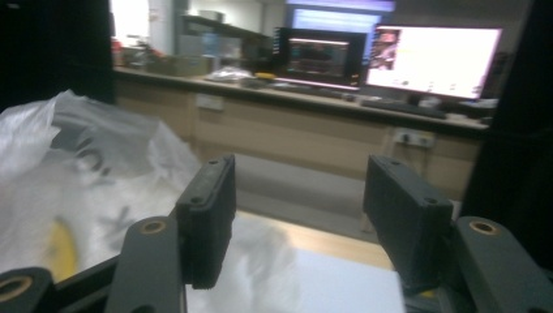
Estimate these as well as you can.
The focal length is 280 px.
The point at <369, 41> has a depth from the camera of 1.68 metres.
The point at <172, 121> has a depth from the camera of 1.83 metres.
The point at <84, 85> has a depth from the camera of 1.37 metres.
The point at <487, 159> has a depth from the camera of 1.05 metres.
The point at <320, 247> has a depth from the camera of 0.50 metres.
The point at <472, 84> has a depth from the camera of 1.43 metres.
